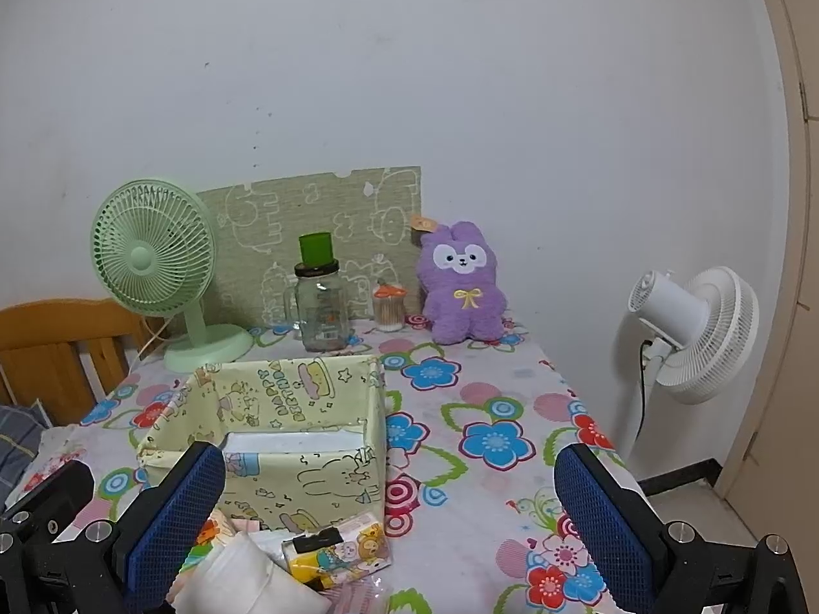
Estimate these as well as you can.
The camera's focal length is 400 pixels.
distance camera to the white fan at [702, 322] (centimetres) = 57.9
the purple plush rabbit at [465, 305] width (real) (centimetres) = 11.8
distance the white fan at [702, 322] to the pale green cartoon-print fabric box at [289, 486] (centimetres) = 74.3
